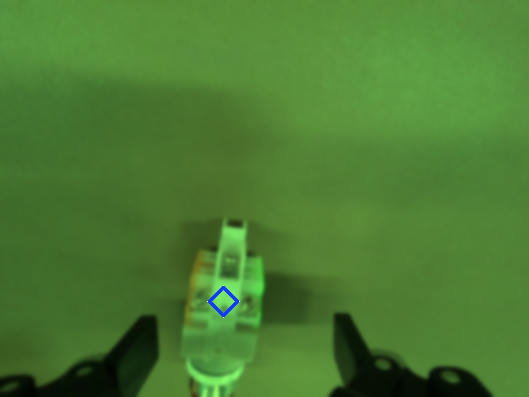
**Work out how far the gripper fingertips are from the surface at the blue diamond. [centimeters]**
~4.9 cm.

